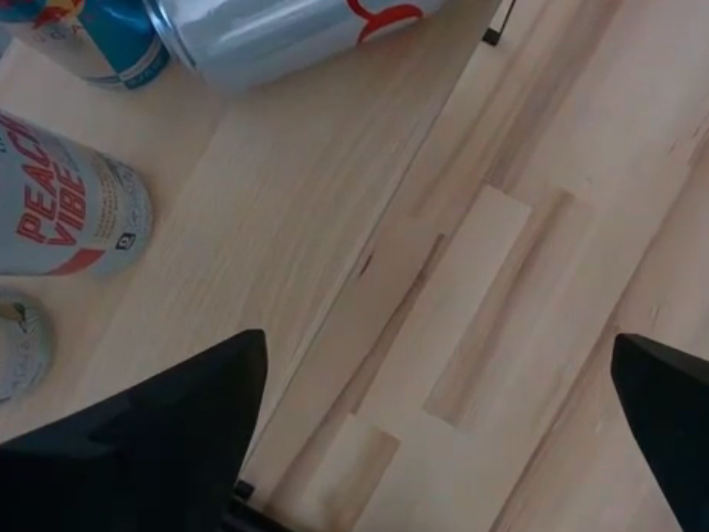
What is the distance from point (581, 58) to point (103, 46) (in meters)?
0.329

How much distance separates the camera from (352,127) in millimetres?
238

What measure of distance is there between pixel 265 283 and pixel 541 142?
252 millimetres

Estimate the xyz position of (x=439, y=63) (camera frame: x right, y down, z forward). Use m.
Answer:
(0.041, -0.097, 0.235)

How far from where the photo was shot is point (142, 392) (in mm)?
77

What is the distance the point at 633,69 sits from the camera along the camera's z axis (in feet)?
1.201

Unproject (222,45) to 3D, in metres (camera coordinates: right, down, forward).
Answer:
(-0.050, -0.084, 0.195)

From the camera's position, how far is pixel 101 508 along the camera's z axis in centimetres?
5.9

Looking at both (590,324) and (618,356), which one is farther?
(590,324)

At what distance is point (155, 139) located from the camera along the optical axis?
0.246 m

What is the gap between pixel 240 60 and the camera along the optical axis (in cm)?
20.3

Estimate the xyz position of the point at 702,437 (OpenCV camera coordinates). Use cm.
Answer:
(5.7, 2.8, 7.4)

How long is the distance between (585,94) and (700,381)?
1.164ft

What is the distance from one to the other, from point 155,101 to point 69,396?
0.476ft

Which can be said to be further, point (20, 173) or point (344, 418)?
point (344, 418)

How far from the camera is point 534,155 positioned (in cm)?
37.3

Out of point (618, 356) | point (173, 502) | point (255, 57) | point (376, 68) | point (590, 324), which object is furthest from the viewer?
point (590, 324)

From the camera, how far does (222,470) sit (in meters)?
0.087

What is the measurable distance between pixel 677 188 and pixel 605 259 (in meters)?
0.080

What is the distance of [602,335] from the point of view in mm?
365

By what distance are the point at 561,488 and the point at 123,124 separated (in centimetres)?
38.0

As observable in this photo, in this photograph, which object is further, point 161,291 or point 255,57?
point 161,291

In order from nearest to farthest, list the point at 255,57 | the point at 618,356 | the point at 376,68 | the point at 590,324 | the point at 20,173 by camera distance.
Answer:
the point at 618,356 → the point at 20,173 → the point at 255,57 → the point at 376,68 → the point at 590,324
